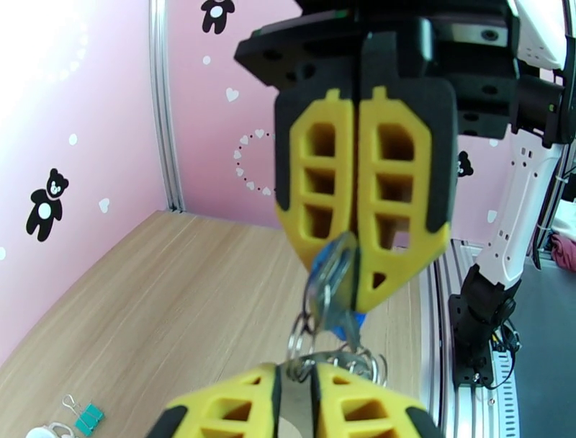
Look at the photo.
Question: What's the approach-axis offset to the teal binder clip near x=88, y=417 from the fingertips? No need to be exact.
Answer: 2 inches.

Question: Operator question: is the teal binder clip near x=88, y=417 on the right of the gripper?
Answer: Nope.

